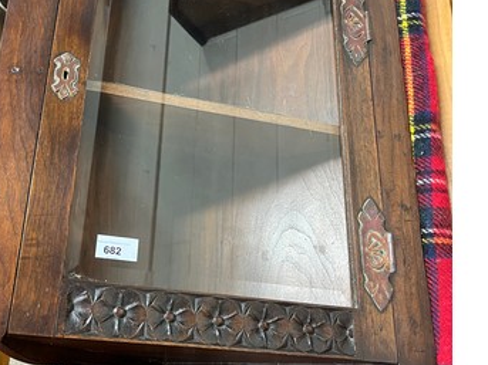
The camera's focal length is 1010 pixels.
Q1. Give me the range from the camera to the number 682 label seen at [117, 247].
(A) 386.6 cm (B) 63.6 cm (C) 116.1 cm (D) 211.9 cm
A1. (C)

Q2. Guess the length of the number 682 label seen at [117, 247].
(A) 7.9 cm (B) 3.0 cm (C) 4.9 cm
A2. (C)

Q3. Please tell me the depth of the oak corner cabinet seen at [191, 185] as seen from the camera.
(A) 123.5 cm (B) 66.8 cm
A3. (A)

